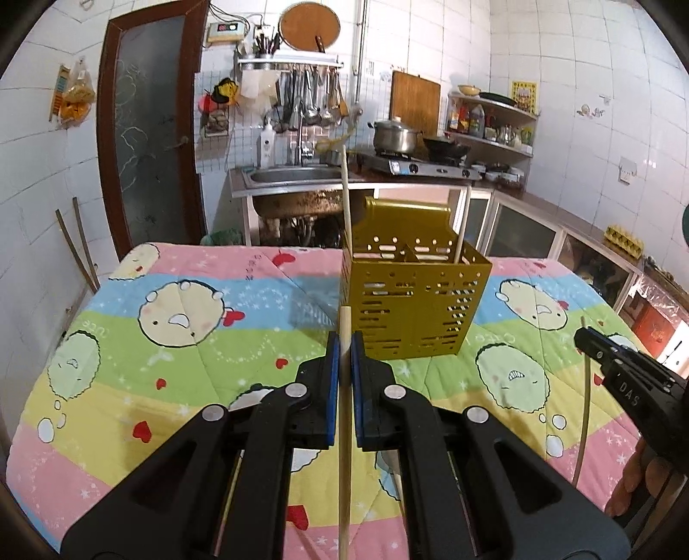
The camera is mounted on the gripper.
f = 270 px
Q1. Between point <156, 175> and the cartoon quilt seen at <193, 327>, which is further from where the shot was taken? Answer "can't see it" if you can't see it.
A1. point <156, 175>

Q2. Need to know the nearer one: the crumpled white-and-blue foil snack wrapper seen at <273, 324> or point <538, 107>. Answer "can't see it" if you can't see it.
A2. can't see it

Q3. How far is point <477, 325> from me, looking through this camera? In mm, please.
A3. 349

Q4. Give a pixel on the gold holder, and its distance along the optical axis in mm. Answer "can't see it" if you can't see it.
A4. <413, 301>, 255 millimetres

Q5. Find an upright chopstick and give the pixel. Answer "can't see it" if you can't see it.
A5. <344, 430>

